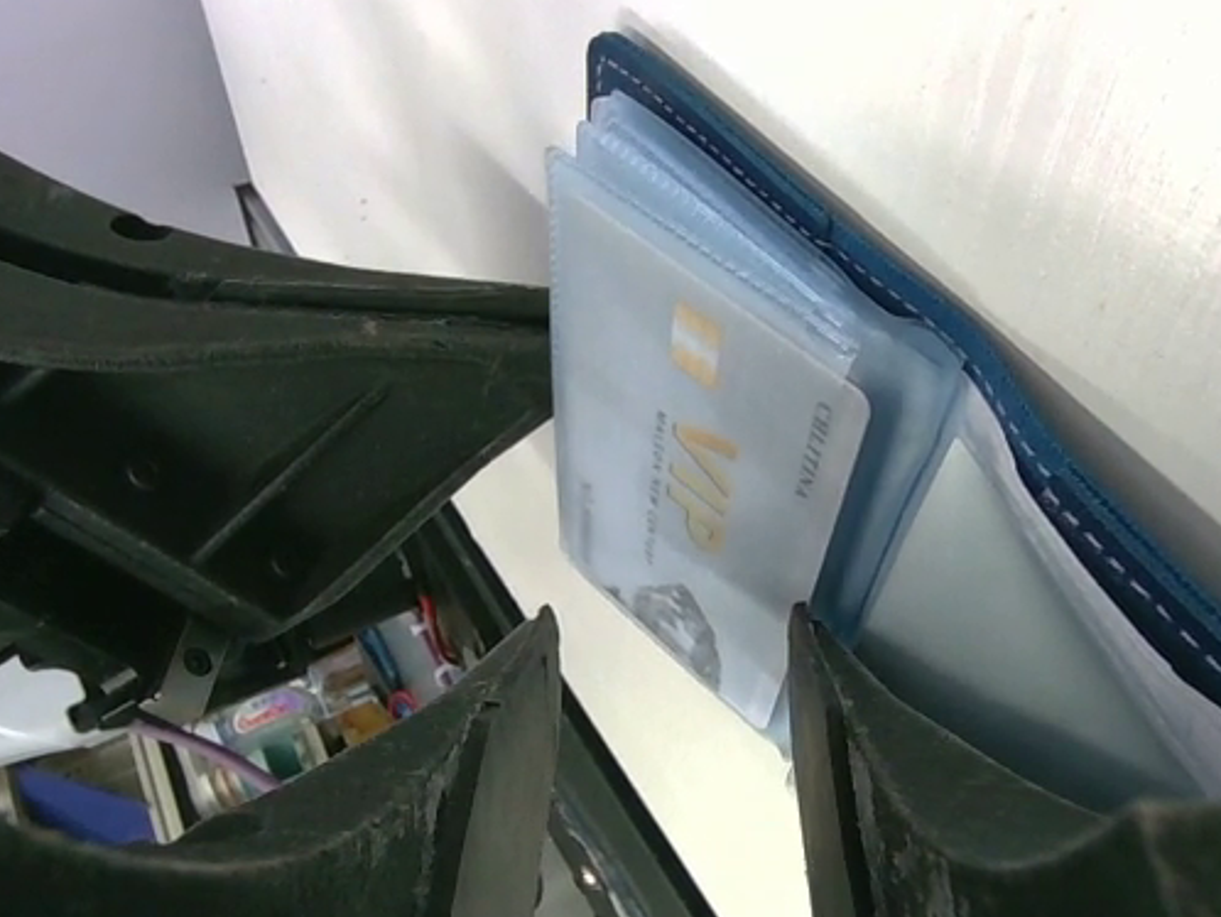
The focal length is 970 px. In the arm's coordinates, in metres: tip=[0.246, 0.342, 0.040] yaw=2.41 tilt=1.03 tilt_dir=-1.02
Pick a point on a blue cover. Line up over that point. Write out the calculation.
Blue cover: at (1173, 611)
Spot straight below the gripper: (746, 608)
Offset right in the picture ≈ 0.062 m
Offset up in the picture ≈ 0.042 m
Picture right, in the arm's axes = (cos(yaw), sin(yaw)) = (cos(2.41), sin(2.41)) = (-0.744, 0.668)
Picture up, in the arm's axes = (-sin(yaw), cos(yaw)) = (-0.668, -0.744)
Move = offset right × picture right + offset up × picture up = 0.062 × (-0.744, 0.668) + 0.042 × (-0.668, -0.744) = (-0.074, 0.010) m
Target = tip + move = (0.246, 0.342) + (-0.074, 0.010) = (0.172, 0.352) m
Distance to move = √((-0.074)² + 0.010²) = 0.075 m
Already lined up (within 0.02 m)? 0.075 ≥ 0.02, so no
